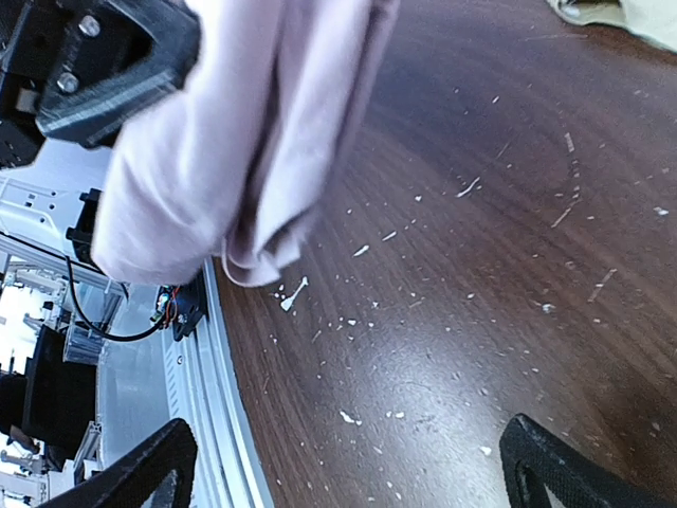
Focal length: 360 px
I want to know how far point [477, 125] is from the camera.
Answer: 20.0 cm
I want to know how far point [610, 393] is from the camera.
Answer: 10.8 cm
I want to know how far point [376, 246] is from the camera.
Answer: 22.6 cm
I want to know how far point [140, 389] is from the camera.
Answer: 43.6 cm
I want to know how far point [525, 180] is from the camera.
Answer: 16.8 cm
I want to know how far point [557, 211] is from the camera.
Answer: 15.0 cm
